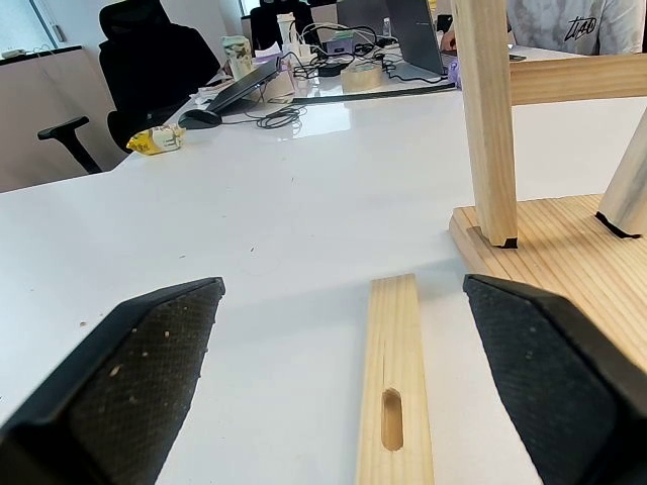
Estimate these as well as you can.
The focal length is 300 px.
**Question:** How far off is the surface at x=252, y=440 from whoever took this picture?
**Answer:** 16.8 cm.

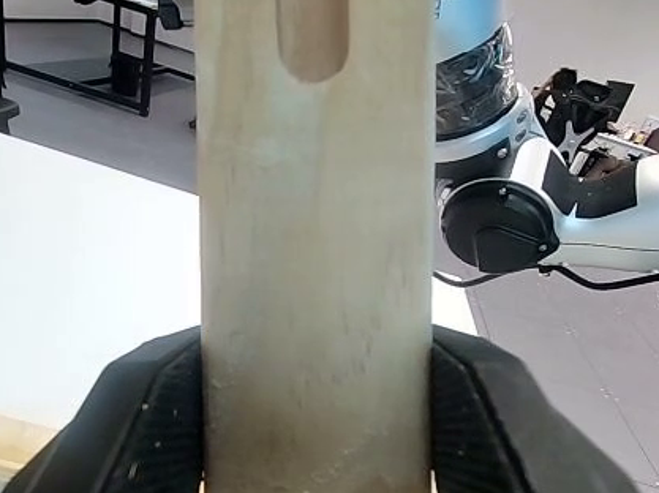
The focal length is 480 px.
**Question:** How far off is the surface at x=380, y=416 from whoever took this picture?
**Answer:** 7.6 cm.

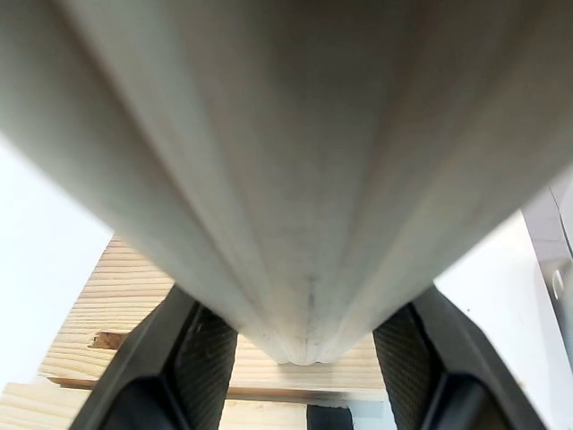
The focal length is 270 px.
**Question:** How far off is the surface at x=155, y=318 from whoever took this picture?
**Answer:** 6.1 cm.

